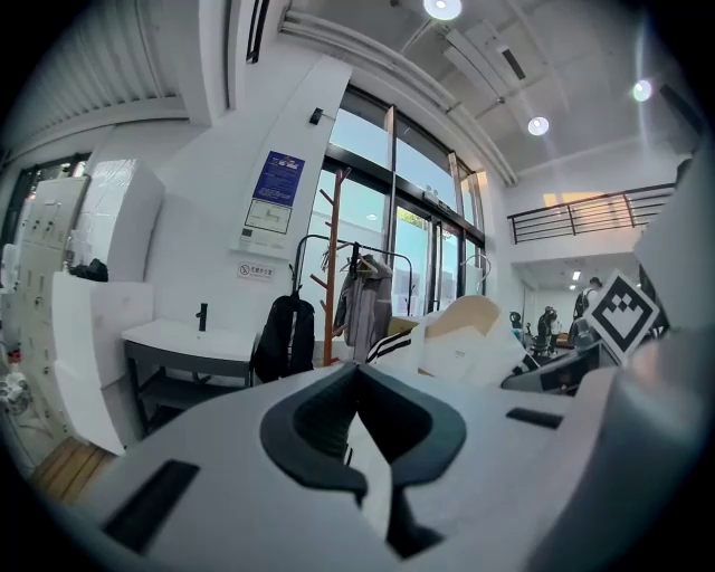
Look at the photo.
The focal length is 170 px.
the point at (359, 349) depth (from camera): 131.0 centimetres
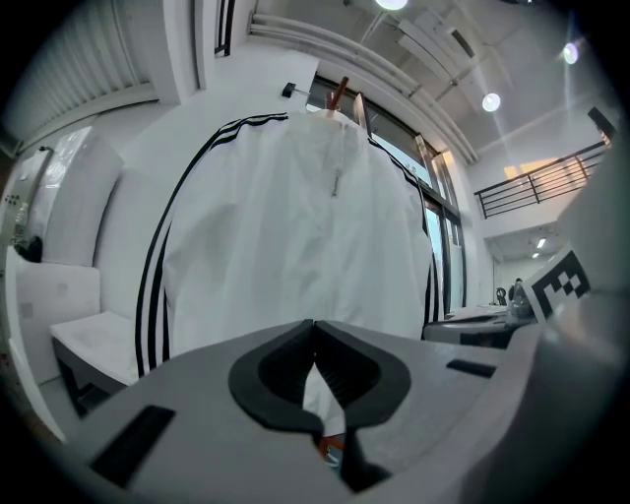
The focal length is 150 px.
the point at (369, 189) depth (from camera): 25.5 centimetres
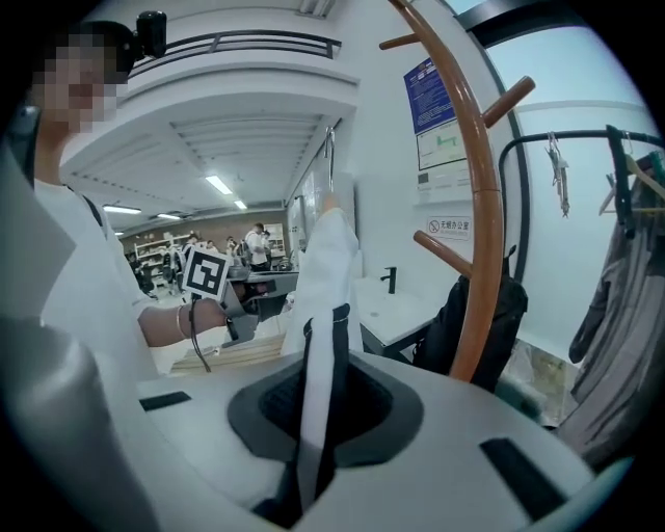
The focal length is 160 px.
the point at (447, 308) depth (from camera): 52.4 centimetres
